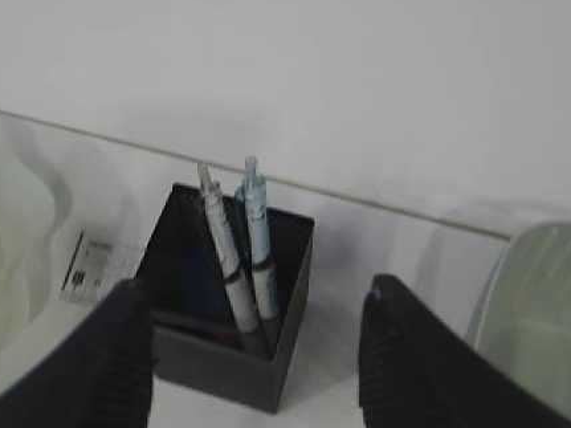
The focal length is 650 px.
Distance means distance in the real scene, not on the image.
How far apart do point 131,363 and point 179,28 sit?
44.2 cm

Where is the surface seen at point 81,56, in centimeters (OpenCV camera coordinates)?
(-15.9, -12.2, 49.3)

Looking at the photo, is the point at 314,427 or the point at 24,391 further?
the point at 314,427

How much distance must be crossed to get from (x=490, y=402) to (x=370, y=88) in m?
0.415

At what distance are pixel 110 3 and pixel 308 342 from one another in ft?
1.052

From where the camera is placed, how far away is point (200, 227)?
340 mm

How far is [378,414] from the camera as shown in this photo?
0.112 meters

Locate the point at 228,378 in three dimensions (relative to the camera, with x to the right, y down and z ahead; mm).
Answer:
(-28, 80, 326)

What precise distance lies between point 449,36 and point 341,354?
10.40 inches

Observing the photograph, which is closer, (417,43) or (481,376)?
(481,376)

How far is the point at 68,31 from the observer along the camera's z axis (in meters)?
0.504

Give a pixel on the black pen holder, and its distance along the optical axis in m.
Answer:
[229, 355], 0.289 m

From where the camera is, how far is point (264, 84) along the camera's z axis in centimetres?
47.9

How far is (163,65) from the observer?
19.21 inches

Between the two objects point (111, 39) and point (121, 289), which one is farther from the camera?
point (111, 39)

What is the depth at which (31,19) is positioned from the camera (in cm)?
51.1

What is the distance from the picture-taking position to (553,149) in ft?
1.480

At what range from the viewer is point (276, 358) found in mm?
291
